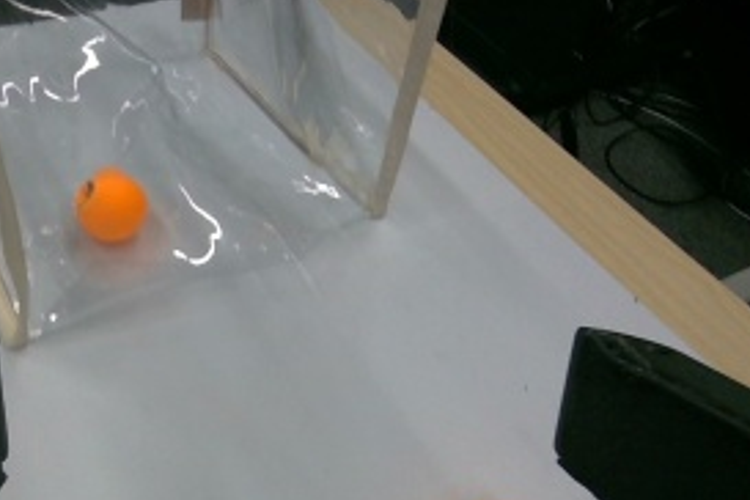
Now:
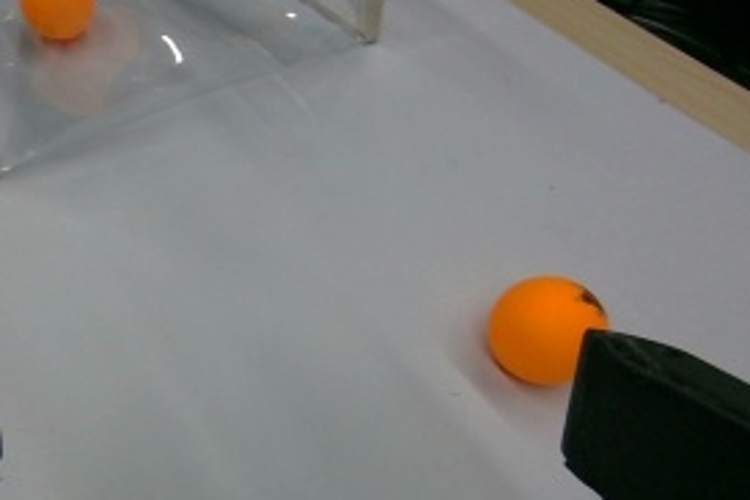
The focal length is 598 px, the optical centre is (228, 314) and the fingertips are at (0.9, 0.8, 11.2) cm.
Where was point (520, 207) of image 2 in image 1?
[495, 407]
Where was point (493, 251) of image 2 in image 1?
[466, 453]
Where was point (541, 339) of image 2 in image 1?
out of view
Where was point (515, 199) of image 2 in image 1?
[491, 397]
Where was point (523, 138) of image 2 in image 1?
[505, 332]
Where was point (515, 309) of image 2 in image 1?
out of view
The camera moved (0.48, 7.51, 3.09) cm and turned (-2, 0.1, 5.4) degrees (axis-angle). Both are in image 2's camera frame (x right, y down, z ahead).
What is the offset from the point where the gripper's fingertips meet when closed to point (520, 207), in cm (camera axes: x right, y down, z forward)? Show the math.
Same point in image 1: (495, 407)
Lens distortion: small
Without the rotation = (495, 407) rotated by (2, -0.1, -5.4) degrees = (499, 360)
Parallax in y = 360 - 207 = 153 px
Pixels from centre = 360 - 314 = 46 px
Depth = (focal length * move down - pixels from centre * move ahead) / parallax = (598 * 7.51 - 46 * 3.09) / 153 = (4490.98 - 142.14) / 153 = 4348.84 / 153 = 28.4 cm
Right of the camera = (x - centre x) * depth / focal length = (520 - 228) * 28.4 / 598 = 13.9 cm
Down from the camera = (y - centre y) * depth / focal length = (207 - 314) * 28.4 / 598 = -5.1 cm
From the fingertips = (right, down, depth) - fingertips = (13.9, -5.1, 28.4) - (0.9, 0.8, 11.2) = (13.0, -5.9, 17.2) cm
Between the fingers? no
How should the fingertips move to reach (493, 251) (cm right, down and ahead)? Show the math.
Same point in image 1: (466, 453)
Lens distortion: small
Without the rotation = (466, 453) rotated by (2, -0.1, -5.4) degrees = (474, 408)
Parallax in y = 408 - 251 = 157 px
Pixels from centre = 408 - 314 = 94 px
Depth = (focal length * move down - pixels from centre * move ahead) / parallax = (598 * 7.51 - 94 * 3.09) / 157 = (4490.98 - 290.46) / 157 = 4200.52 / 157 = 26.8 cm
Right of the camera = (x - centre x) * depth / focal length = (493 - 228) * 26.8 / 598 = 11.9 cm
Down from the camera = (y - centre y) * depth / focal length = (251 - 314) * 26.8 / 598 = -2.8 cm
From the fingertips = (right, down, depth) - fingertips = (11.9, -2.8, 26.8) - (0.9, 0.8, 11.2) = (11.0, -3.6, 15.6) cm
Between the fingers? no
